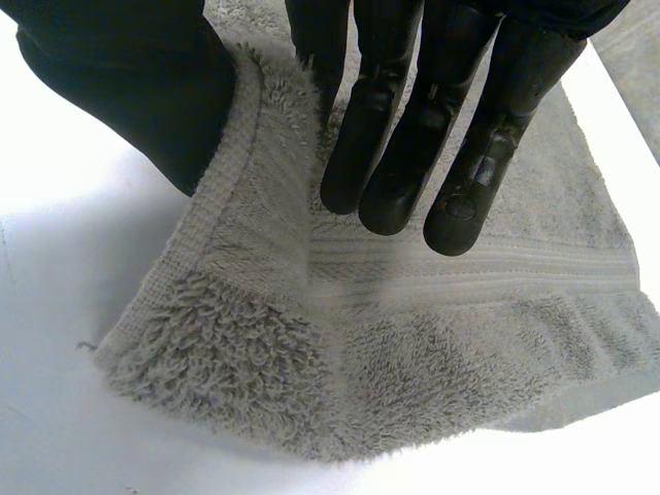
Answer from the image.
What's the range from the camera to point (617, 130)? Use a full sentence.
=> From the look of it, point (617, 130) is 20.3 inches from the camera.
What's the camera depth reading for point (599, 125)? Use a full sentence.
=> In this image, the depth of point (599, 125) is roughly 19.4 inches.
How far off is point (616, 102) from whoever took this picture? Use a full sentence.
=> Seen from the camera, point (616, 102) lies at a depth of 21.8 inches.
